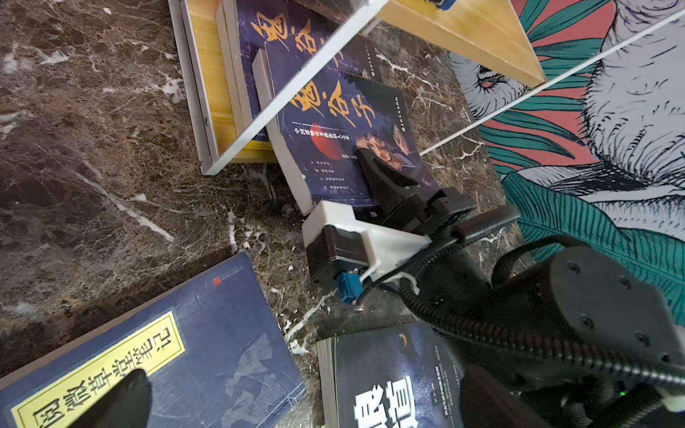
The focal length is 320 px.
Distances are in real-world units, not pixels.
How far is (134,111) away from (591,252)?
1.113 feet

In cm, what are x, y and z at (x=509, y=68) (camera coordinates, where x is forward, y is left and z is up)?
(29.2, -14.1, 11.8)

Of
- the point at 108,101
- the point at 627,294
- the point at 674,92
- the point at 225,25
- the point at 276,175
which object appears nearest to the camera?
the point at 627,294

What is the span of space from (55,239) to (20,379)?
8.6 centimetres

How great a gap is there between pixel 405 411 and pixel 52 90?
42.6cm

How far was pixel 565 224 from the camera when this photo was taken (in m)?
0.779

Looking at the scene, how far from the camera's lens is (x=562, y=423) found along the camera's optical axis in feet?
0.694

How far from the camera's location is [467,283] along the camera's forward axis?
0.795ft

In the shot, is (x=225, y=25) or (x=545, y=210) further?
(x=545, y=210)

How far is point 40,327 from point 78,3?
25.5 cm

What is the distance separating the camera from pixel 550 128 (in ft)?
2.535

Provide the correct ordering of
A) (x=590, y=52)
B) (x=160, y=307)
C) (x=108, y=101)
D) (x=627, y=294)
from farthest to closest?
(x=590, y=52)
(x=108, y=101)
(x=160, y=307)
(x=627, y=294)

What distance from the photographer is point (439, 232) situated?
0.250 meters

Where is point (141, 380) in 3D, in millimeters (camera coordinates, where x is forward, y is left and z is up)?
(84, 57, -44)

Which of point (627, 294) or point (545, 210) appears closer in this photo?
point (627, 294)

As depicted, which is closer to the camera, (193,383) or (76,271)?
(76,271)

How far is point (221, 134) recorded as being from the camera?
0.270 m

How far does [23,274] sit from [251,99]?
0.199 metres

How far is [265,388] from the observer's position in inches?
10.41

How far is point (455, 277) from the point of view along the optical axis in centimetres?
24.4

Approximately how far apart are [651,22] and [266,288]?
2.716ft

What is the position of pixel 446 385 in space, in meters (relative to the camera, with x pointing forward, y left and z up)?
(0.408, -0.120, -0.191)

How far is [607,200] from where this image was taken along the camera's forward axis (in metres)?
0.727
